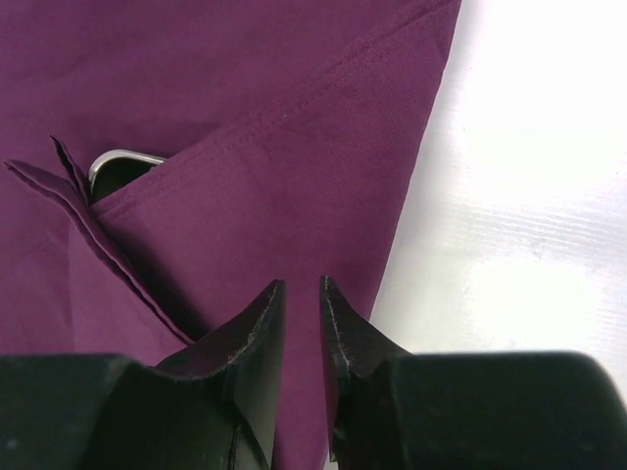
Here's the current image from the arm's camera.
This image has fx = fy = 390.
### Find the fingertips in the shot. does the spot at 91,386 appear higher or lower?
Lower

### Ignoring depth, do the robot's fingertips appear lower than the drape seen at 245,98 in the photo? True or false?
True

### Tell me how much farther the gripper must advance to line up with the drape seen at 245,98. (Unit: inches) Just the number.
4.7

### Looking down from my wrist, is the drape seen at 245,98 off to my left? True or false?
True

